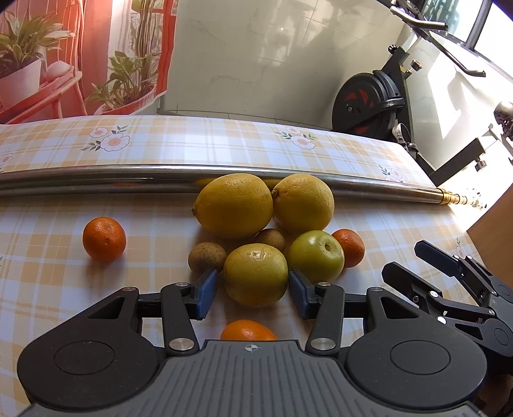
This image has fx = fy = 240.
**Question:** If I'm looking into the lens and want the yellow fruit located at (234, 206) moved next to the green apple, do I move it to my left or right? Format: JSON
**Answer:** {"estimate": "left"}

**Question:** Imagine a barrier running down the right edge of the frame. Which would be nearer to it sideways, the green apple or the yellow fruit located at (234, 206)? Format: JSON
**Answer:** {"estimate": "the green apple"}

